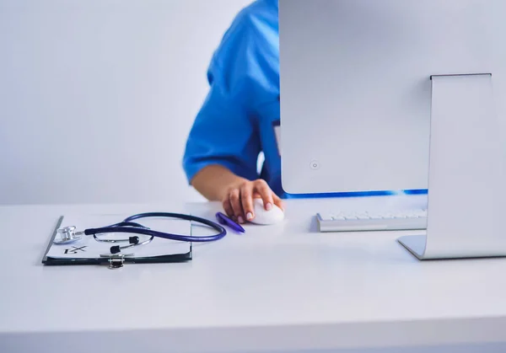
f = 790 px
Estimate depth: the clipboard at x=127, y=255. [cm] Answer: 123.3 cm
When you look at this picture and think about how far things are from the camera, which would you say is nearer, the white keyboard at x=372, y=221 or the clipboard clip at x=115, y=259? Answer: the clipboard clip
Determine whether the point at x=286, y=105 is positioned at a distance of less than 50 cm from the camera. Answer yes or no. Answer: no
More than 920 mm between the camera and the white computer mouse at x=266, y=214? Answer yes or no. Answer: yes
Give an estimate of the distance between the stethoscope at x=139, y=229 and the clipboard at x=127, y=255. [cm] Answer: 6.2 cm
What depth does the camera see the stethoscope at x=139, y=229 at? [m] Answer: 1.280 m
